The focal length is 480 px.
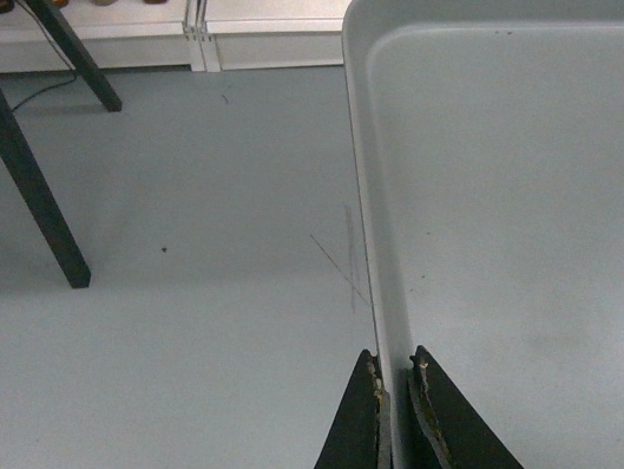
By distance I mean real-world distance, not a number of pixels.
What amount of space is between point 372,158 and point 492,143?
0.037 meters

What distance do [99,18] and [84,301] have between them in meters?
0.767

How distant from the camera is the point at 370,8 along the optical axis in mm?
155

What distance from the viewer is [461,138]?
0.142m

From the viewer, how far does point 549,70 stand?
0.156m

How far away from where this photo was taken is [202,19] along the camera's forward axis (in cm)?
133.9

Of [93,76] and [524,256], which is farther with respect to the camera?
[93,76]

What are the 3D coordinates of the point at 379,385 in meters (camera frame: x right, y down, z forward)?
(0.012, 0.026, 0.081)

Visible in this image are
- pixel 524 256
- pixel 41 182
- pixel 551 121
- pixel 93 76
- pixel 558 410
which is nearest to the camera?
pixel 558 410

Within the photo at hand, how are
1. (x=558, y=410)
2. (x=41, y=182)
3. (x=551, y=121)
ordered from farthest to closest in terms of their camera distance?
(x=41, y=182), (x=551, y=121), (x=558, y=410)

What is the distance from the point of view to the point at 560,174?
0.429 ft

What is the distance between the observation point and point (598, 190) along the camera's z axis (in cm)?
12.6

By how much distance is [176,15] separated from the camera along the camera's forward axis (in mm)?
1324

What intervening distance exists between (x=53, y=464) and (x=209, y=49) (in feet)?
3.601

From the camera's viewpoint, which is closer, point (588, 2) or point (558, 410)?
point (558, 410)

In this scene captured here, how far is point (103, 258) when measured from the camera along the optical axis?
110.2 centimetres

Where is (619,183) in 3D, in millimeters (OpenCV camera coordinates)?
(86, -14, 127)

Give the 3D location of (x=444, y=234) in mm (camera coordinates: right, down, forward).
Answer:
(35, 0, 123)

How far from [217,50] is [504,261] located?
1440mm

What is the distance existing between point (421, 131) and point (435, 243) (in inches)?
1.58

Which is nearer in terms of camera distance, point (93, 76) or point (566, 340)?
point (566, 340)

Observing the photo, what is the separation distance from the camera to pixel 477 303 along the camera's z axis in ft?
0.365

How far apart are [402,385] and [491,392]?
0.022 metres
